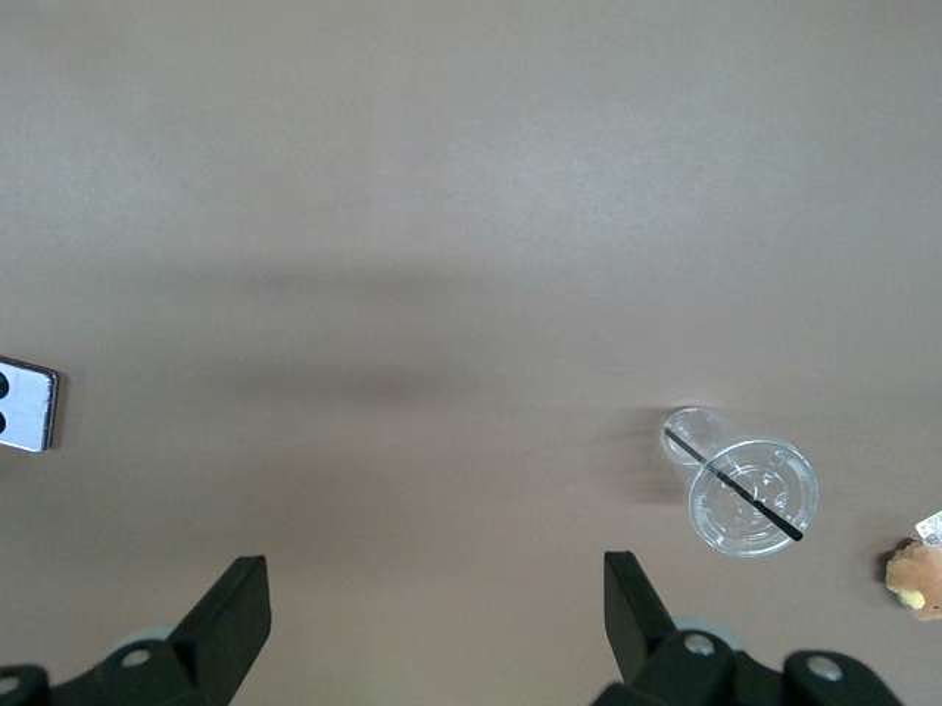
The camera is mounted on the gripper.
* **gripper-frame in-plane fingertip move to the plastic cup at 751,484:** 22.5 cm right; 7.0 cm down
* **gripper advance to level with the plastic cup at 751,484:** 26.1 cm
